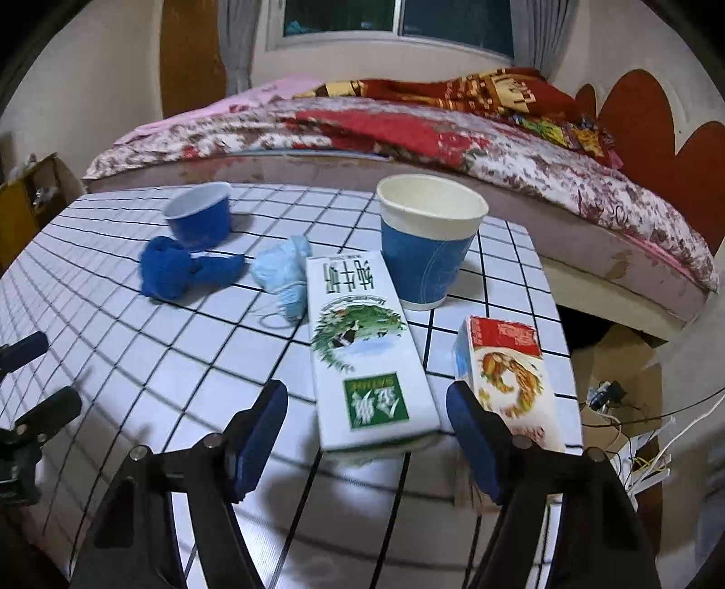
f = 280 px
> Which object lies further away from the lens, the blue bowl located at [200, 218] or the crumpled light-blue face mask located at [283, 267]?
blue bowl
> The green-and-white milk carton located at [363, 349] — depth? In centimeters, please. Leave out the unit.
13.6
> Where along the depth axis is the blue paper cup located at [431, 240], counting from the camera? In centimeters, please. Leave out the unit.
16.1
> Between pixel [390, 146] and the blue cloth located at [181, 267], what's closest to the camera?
blue cloth located at [181, 267]
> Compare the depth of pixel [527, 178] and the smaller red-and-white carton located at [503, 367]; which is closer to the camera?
smaller red-and-white carton located at [503, 367]
